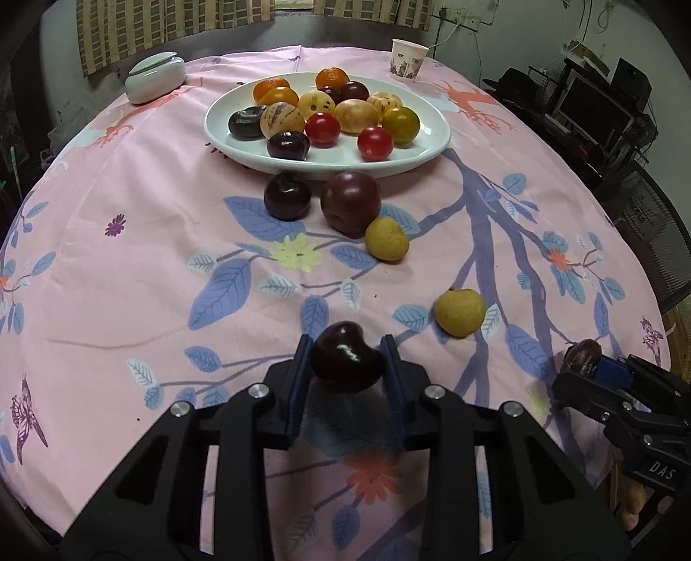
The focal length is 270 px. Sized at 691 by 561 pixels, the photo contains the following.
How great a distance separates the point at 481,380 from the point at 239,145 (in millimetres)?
268

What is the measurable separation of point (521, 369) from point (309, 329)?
13.4 centimetres

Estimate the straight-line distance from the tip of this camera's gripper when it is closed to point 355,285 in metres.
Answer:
0.039

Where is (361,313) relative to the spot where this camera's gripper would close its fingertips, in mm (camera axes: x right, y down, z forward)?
(9, -13, 15)

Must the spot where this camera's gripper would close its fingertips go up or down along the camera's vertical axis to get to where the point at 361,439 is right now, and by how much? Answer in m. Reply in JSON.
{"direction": "down", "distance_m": 0.043}

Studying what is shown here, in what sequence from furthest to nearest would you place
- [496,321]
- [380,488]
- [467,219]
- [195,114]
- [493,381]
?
[195,114]
[467,219]
[496,321]
[493,381]
[380,488]

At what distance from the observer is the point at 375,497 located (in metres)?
0.087

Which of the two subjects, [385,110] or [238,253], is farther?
[385,110]

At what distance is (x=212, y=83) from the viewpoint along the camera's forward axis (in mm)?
343

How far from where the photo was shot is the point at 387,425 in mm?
112

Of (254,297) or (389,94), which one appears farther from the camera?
(389,94)

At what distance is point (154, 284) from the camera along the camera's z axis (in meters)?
0.140

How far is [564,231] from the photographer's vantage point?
0.689 ft

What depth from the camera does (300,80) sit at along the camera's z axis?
11.44 inches

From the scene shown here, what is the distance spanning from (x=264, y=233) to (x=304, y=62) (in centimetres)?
49.0

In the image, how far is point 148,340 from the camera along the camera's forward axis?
12.0 cm

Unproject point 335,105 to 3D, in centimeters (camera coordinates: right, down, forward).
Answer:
(-1.1, -19.0, 25.5)

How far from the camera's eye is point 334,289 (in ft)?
0.498

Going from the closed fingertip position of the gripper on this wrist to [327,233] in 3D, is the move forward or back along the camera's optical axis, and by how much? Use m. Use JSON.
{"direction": "forward", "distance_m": 0.046}

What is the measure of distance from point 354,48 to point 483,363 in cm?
77.1

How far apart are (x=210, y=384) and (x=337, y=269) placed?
0.099 meters

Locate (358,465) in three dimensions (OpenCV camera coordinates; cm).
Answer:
(0.6, 8.8, 9.9)

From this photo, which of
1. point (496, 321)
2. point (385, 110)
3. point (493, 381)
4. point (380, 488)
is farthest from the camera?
point (385, 110)

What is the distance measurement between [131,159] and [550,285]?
44.7 centimetres

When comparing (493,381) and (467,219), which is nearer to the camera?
(493,381)

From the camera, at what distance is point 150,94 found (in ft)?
1.040

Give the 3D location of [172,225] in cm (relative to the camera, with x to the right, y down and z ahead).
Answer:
(-13.0, -3.6, 16.7)
